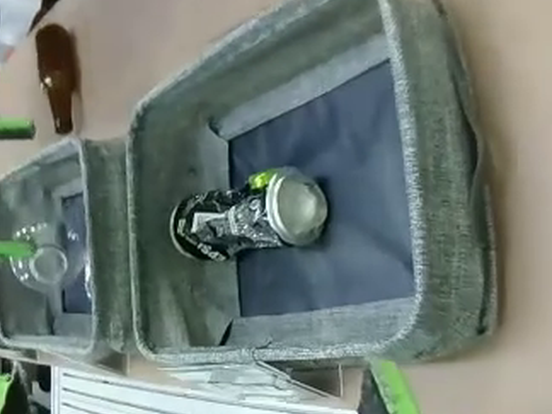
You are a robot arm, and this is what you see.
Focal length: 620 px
the basket located at (433, 138)-to-point (312, 96) depth gap: 0.149 meters.
point (285, 351) z distance from camera: 0.352 meters.
point (416, 53)/point (271, 46) farther from lens: Point (271, 46).
viewer distance to point (329, 397): 0.426 meters.
point-to-point distance point (45, 5)–the basket located at (433, 138): 1.228 meters.
point (329, 397) / point (312, 96) distance: 0.224 meters.
